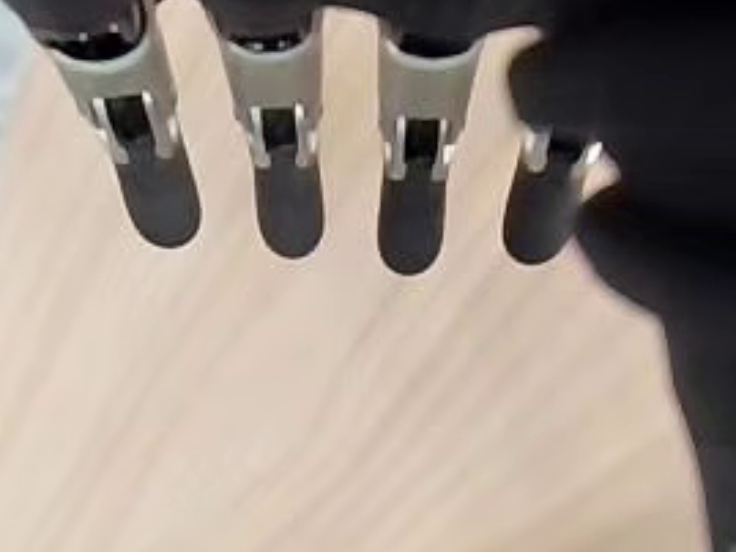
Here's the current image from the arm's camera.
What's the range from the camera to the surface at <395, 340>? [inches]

That's 10.3 inches.

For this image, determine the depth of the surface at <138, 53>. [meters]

It's 0.124 meters away.

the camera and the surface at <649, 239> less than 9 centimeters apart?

Yes

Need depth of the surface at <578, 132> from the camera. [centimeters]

The camera is 7.0 centimeters from the surface at <578, 132>.

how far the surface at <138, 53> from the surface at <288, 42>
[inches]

I'd say 1.3 inches.

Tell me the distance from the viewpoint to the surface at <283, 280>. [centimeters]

24.7 centimeters, roughly.

